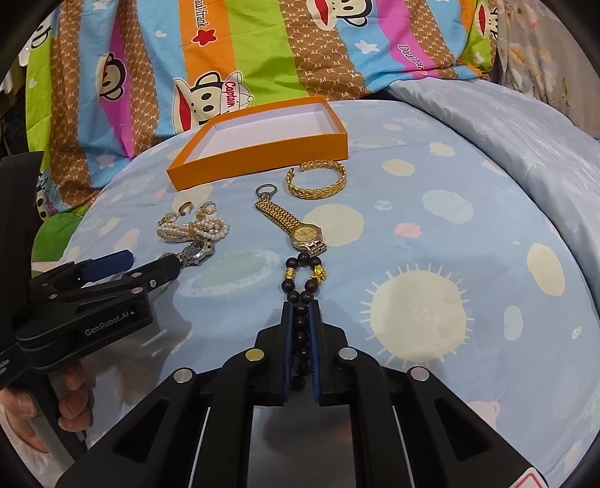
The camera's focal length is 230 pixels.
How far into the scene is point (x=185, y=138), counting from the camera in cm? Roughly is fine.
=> 38
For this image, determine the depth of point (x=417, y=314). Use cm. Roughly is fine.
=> 12
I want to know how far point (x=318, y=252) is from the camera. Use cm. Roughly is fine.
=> 16
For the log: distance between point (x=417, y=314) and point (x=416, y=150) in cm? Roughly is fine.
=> 21
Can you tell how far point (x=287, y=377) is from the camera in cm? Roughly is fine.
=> 7
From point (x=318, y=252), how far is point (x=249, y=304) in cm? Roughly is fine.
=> 6
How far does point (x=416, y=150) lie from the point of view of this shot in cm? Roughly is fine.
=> 23
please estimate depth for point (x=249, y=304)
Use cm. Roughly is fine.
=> 14
